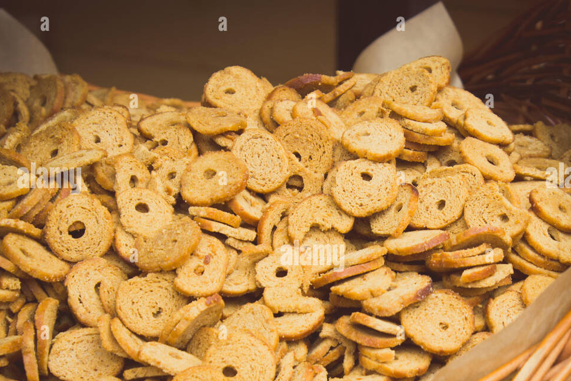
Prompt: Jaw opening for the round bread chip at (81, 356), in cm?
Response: 3.9 cm

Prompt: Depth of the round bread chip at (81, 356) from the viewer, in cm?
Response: The camera is 47.0 cm from the round bread chip at (81, 356).

